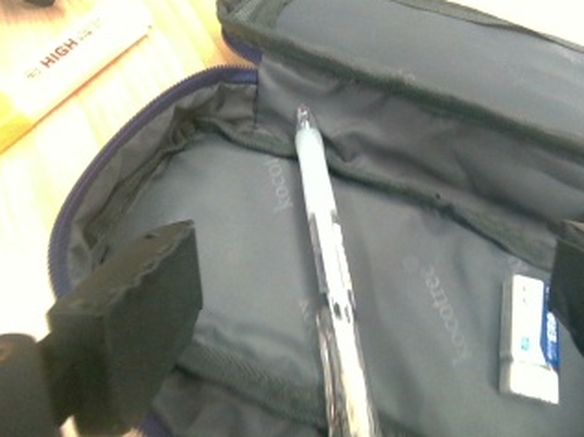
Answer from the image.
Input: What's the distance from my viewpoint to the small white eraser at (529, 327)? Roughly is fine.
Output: 148 millimetres
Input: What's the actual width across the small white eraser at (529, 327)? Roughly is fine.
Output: 19 millimetres
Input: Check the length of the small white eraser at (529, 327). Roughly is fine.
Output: 43 millimetres
